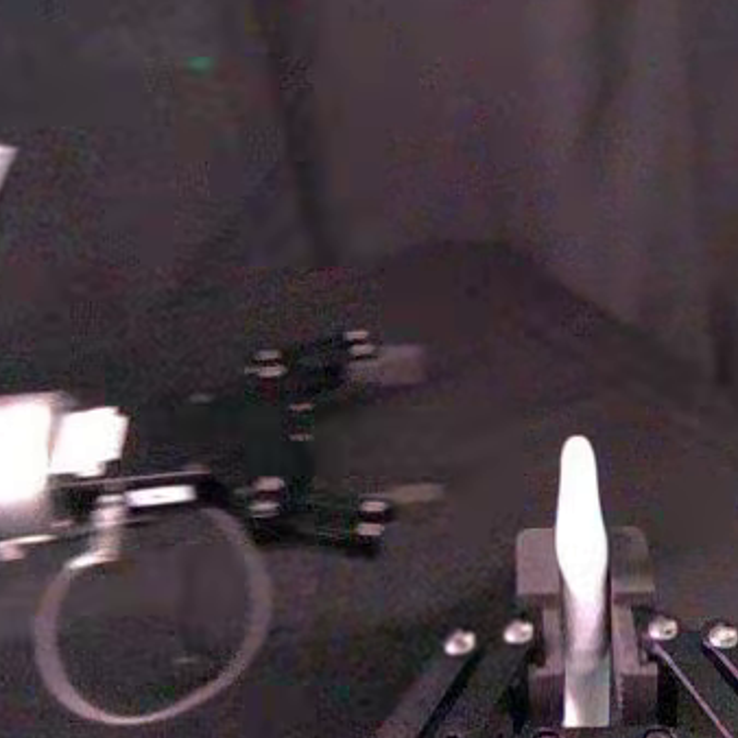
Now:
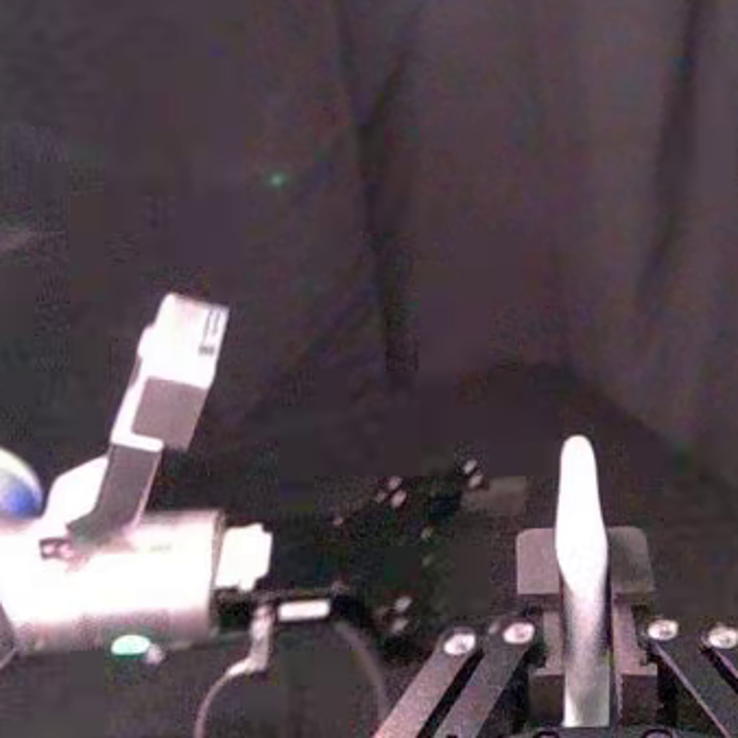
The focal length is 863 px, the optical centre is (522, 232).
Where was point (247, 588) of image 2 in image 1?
[90, 475]
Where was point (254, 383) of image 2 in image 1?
[164, 269]
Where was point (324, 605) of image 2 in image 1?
[186, 490]
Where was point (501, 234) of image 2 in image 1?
[424, 101]
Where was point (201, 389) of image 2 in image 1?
out of view
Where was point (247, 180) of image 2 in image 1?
[135, 46]
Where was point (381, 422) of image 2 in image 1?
[302, 305]
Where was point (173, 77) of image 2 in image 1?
out of view
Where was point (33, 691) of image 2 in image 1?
out of view
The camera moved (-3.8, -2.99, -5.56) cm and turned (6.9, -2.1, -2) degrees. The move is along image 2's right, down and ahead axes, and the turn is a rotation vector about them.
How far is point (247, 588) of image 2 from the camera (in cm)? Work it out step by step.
Match in image 1: (90, 475)
Lens distortion: small
With the camera's turn undone = (90, 475) rotated by (-6.9, 2.1, 2) degrees = (102, 571)
Parallax in x = 102 - 247 = -145 px
Pixels from centre = 102 - 522 = -420 px
Depth = (focal length * move right - pixels from centre * move ahead) / parallax = (863 * (-3.8) - (-420) * (-5.56)) / (-145) = (-3279.4 - 2335.2) / (-145) = -5614.6 / (-145) = 38.7 cm
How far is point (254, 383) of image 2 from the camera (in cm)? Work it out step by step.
Match in image 1: (164, 269)
Lens distortion: small
With the camera's turn undone = (164, 269) rotated by (-6.9, 2.1, 2) degrees = (194, 361)
Parallax in x = 194 - 254 = -60 px
Pixels from centre = 194 - 522 = -328 px
Depth = (focal length * move right - pixels from centre * move ahead) / parallax = (863 * (-3.8) - (-328) * (-5.56)) / (-60) = (-3279.4 - 1823.68) / (-60) = -5103.08 / (-60) = 85.1 cm
